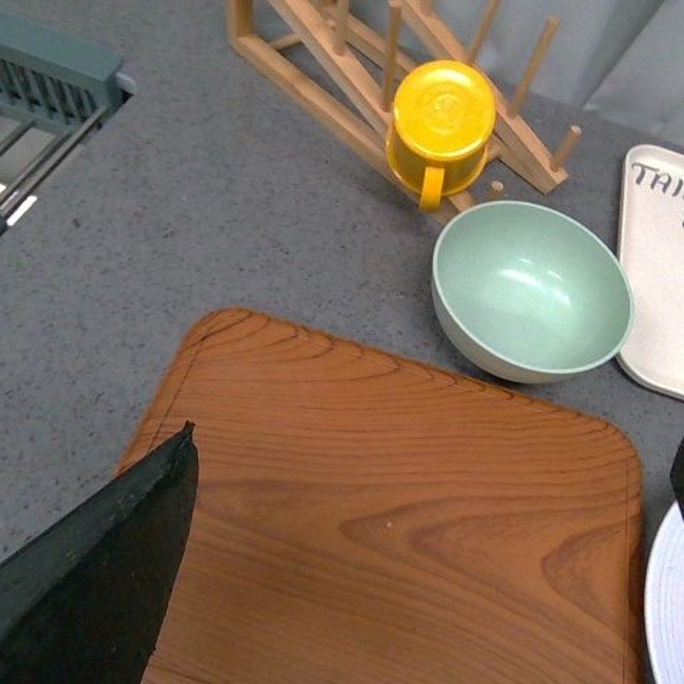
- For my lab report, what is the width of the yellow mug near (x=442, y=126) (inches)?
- About 2.5 inches.
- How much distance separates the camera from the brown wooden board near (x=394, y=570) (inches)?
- About 12.1 inches.
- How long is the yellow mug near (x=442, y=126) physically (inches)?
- About 3.7 inches.
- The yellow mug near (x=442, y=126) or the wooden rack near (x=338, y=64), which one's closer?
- The yellow mug.
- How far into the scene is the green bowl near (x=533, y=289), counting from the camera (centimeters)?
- About 42.2 centimeters.
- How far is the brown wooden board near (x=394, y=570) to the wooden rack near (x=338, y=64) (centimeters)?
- About 36.5 centimeters.
